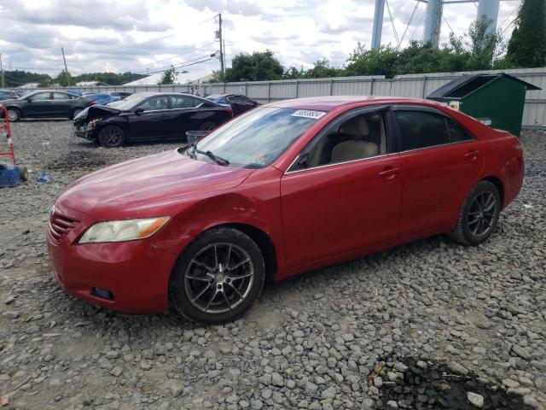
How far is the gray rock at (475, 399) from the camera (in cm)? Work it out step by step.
Endpoints: (466, 396), (484, 402)
Actual size: about 10.4 cm
Size in pixels = sqrt((484 - 466)^2 + (402 - 396)^2) = 19 px
Focal length: about 450 px
Distance = focal length * actual size / size in pixels = 450 * 10.4 / 19 = 246.3 cm
